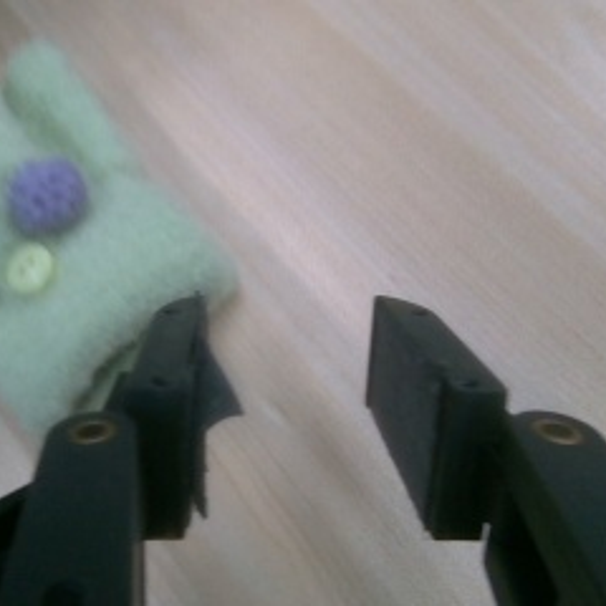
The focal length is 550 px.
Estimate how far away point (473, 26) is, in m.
0.180
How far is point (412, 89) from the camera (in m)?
0.174
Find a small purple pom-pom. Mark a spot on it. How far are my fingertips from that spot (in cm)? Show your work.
Where the fingertips would meet: at (282, 334), depth ≈ 11.2 cm
Small purple pom-pom: at (49, 190), depth ≈ 11.5 cm
Forward = object depth - fingertip depth = 11.5 - 11.2 = 0.3 cm
Right of the fingertips ≈ -4.8 cm
Down from the fingertips ≈ -3.0 cm
Distance = sqrt(forward^2 + right^2 + down^2) = sqrt(0.3^2 + (-4.8)^2 + (-3.0)^2) = 5.7 cm
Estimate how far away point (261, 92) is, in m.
0.178
